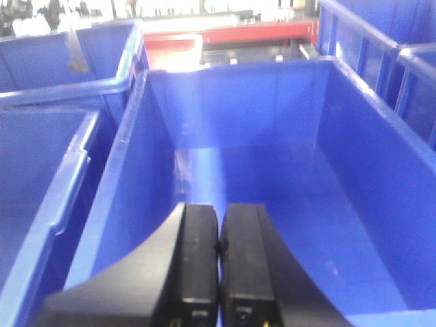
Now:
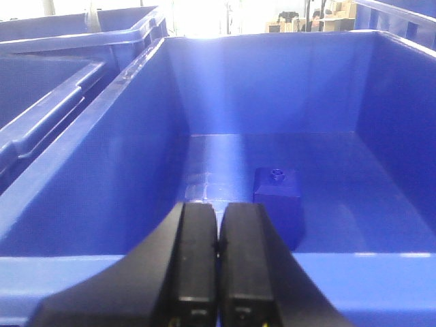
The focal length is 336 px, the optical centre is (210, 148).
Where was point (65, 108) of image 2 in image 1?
[78, 177]
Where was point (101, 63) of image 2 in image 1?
[96, 114]
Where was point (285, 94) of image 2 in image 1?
[255, 114]
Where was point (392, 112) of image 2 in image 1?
[343, 135]
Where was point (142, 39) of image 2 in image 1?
[129, 83]
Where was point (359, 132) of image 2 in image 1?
[319, 142]
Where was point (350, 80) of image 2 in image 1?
[310, 100]
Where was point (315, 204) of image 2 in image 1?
[282, 217]
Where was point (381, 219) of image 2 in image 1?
[332, 228]
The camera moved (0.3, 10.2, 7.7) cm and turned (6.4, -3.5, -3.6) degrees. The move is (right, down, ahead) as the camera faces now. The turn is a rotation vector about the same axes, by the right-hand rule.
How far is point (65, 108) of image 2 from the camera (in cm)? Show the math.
In image 1: (78, 177)
Lens distortion: small
With the camera's turn undone = (78, 177) rotated by (-6.4, 3.5, 3.6) degrees = (97, 207)
Disparity in y = 207 - 108 = 99 px
Pixels from centre = 207 - 148 = 59 px
Depth = (focal length * move down - pixels from centre * move ahead) / disparity = (336 * 10.2 - 59 * 7.7) / 99 = (3427.2 - 454.3) / 99 = 2972.9 / 99 = 30.0 cm
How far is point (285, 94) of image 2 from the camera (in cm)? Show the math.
In image 1: (255, 114)
Lens distortion: small
With the camera's turn undone = (255, 114) rotated by (-6.4, 3.5, 3.6) degrees = (277, 155)
Disparity in y = 155 - 94 = 61 px
Pixels from centre = 155 - 148 = 7 px
Depth = (focal length * move down - pixels from centre * move ahead) / disparity = (336 * 10.2 - 7 * 7.7) / 61 = (3427.2 - 53.9) / 61 = 3373.3 / 61 = 55.3 cm
